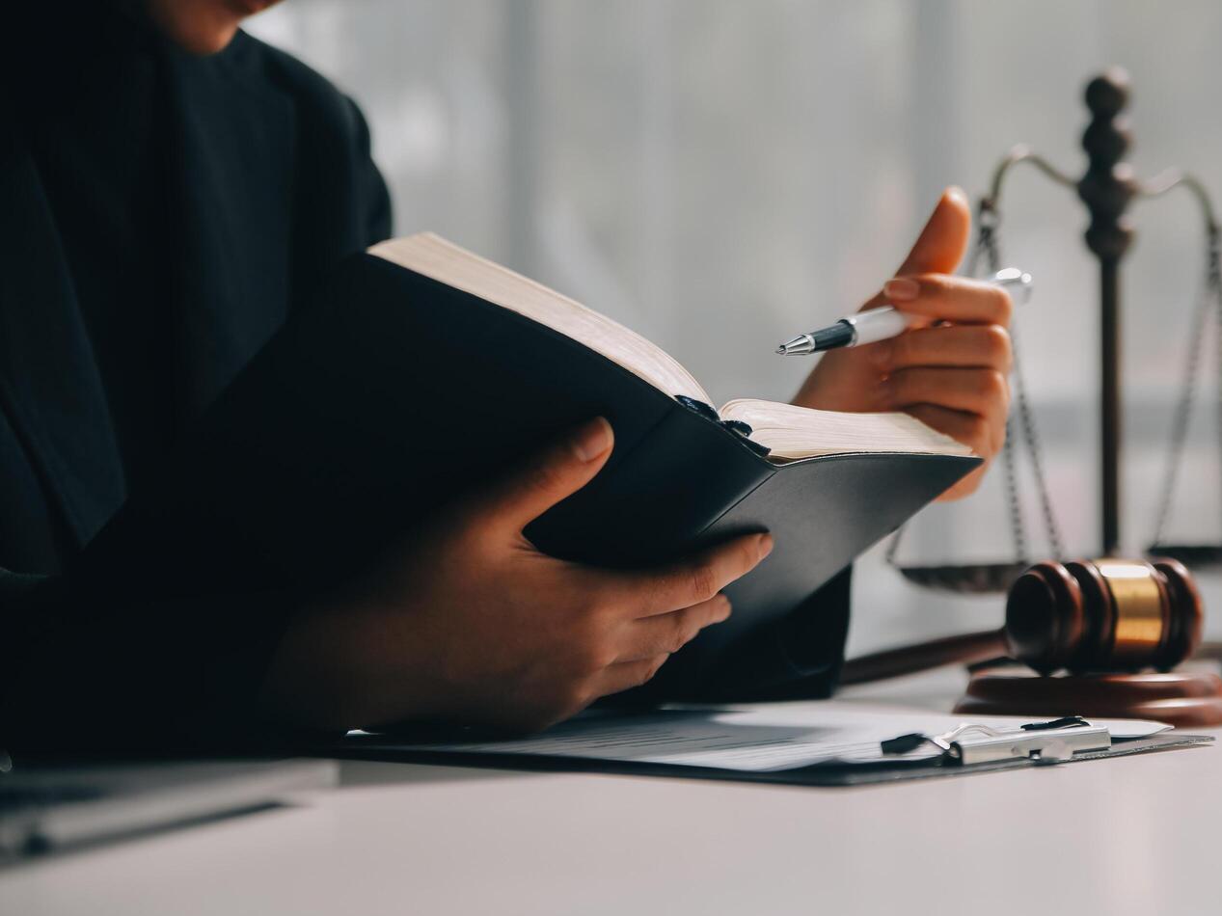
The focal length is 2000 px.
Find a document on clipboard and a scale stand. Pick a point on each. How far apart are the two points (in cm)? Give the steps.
Document on clipboard: pixel (789, 745), depth ≈ 68.6 cm
Scale stand: pixel (1218, 555), depth ≈ 103.3 cm
Gap in the image plane ≈ 24.1 cm
Depth gap = 103.3 - 68.6 = 34.7 cm
Distance = √(gap in the image plane² + depth gap²) = √(24.1² + 34.7²) = 42.2 cm
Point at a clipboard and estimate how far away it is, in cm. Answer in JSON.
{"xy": [818, 772], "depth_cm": 61.7}
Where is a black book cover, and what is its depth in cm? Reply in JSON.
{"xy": [448, 432], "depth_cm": 66.1}
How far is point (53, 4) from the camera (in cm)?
97.8
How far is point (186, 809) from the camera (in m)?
0.558
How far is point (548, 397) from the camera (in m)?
0.652
